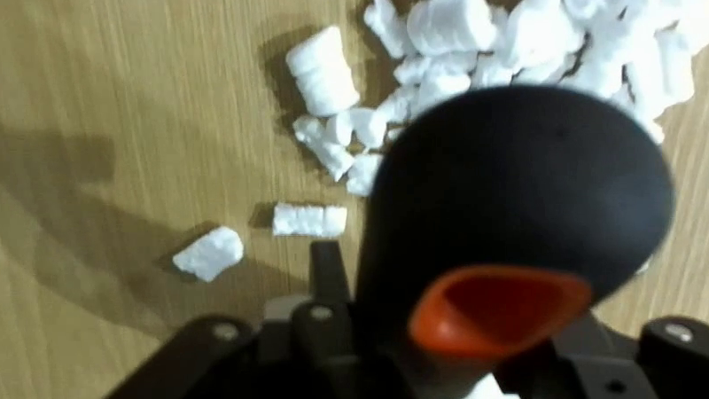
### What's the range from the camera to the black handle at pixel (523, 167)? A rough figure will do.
0.08m or so.

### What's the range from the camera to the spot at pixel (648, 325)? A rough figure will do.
0.13m or so.

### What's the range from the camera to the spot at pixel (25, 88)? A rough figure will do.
0.26m or so.

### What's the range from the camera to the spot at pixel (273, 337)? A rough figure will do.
0.13m or so.

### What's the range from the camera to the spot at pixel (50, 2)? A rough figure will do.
0.25m or so.

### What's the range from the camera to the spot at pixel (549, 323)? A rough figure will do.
0.09m or so.

